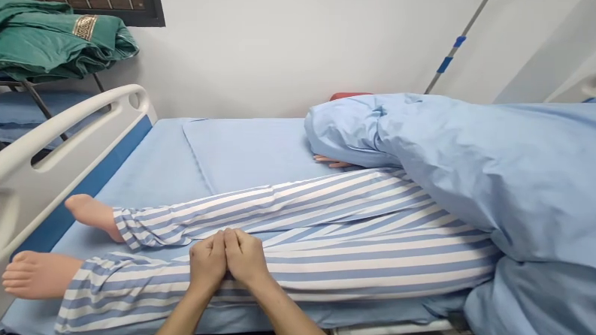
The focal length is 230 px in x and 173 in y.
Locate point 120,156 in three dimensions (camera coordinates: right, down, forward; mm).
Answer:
(-585, -43, 689)

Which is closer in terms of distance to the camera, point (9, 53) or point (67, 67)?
point (9, 53)

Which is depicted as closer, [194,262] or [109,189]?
[194,262]

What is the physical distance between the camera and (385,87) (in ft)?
4.769

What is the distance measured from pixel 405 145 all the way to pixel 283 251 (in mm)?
393

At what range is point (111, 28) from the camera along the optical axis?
774 millimetres

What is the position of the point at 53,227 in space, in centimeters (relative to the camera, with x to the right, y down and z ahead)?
(-53.5, 17.6, 47.0)

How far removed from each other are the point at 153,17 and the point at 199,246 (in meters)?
1.383

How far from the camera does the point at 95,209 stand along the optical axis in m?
0.448

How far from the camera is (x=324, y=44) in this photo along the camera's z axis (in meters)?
1.244

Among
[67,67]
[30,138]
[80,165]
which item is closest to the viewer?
[30,138]

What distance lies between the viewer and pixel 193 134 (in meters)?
0.892

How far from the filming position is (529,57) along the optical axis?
113.8 cm

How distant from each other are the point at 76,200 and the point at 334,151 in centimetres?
68.1

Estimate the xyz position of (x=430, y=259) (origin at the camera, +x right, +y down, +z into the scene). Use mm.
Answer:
(227, 204, 509)

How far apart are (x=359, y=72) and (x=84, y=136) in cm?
147.6

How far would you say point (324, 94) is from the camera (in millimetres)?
1478

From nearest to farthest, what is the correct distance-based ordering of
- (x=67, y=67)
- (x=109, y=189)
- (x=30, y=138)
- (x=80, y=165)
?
1. (x=30, y=138)
2. (x=80, y=165)
3. (x=109, y=189)
4. (x=67, y=67)

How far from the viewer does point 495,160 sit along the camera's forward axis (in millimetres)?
454

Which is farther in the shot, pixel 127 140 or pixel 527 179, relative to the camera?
pixel 127 140

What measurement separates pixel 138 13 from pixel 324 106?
1.173m

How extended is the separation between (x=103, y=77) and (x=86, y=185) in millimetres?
996

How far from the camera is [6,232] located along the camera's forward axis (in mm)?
370
